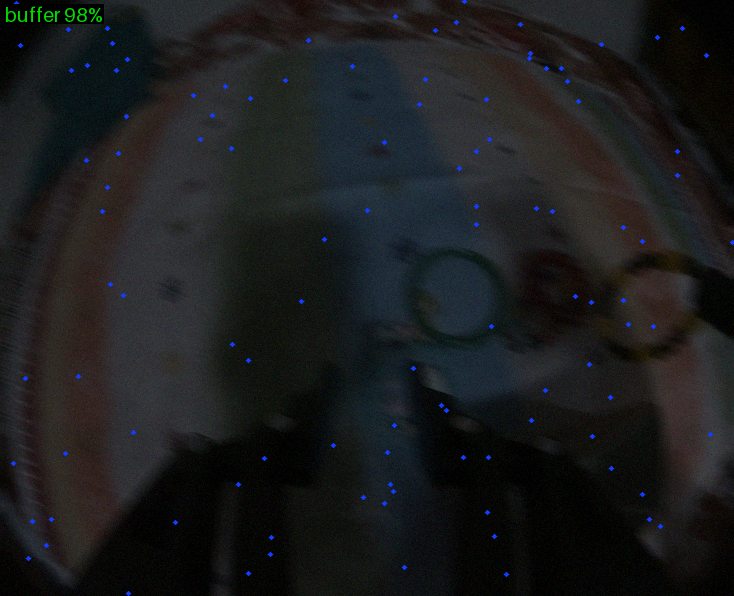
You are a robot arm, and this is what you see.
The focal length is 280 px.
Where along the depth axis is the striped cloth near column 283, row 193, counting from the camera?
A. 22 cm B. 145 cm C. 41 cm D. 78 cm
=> A. 22 cm
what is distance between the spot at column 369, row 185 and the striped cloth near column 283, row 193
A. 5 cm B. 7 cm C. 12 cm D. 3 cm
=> B. 7 cm
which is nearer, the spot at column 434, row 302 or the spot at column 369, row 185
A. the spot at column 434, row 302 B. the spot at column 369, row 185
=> A. the spot at column 434, row 302
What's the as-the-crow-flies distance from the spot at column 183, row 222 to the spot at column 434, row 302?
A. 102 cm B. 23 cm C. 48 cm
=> B. 23 cm
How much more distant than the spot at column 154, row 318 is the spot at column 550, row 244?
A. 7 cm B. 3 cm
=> B. 3 cm
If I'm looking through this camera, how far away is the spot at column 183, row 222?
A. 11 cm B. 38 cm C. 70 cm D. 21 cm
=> D. 21 cm
